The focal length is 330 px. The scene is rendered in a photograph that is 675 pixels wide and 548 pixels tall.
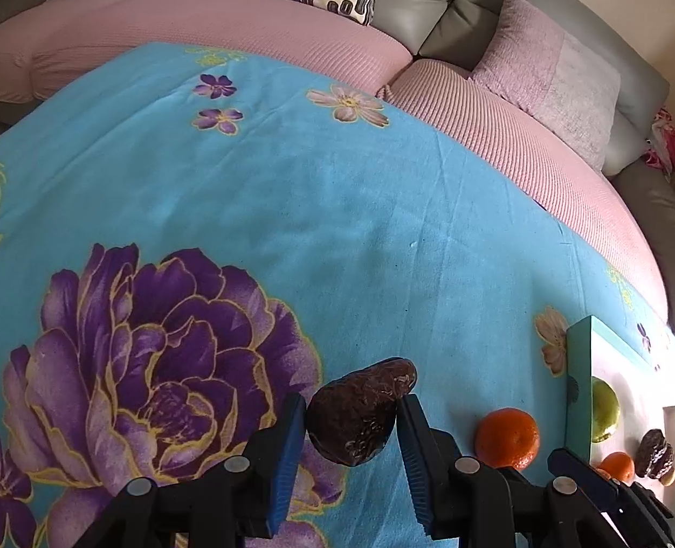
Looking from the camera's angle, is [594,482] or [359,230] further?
[359,230]

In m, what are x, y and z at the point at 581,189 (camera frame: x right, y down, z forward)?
(0.427, -0.165, 0.459)

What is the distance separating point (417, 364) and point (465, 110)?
44.7cm

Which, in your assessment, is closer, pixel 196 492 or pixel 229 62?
pixel 196 492

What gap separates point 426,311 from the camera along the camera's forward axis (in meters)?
0.20

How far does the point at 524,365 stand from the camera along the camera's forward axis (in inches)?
8.09

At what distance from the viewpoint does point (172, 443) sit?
4.45 inches

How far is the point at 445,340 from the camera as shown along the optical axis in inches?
7.58

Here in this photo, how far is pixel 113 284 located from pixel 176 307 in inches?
1.50

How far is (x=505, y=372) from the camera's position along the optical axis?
19.5 cm

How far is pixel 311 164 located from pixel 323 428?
0.19 metres

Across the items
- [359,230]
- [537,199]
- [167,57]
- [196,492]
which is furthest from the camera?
[537,199]

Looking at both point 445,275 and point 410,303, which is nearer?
point 410,303

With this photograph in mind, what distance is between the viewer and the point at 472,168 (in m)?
0.33

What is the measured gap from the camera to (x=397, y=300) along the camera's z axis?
0.20 metres

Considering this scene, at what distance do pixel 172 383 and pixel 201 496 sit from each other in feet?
0.27

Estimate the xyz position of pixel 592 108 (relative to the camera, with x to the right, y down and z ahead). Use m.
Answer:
(0.601, -0.429, 0.547)

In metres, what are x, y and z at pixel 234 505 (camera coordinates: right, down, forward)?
(-0.025, 0.052, 0.060)

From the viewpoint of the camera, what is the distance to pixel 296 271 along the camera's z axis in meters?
0.18

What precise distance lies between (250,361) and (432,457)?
9.7 cm

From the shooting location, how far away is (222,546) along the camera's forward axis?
0.04 m

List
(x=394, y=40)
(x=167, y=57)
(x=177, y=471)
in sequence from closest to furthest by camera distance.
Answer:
(x=177, y=471), (x=167, y=57), (x=394, y=40)

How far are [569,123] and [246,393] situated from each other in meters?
0.83
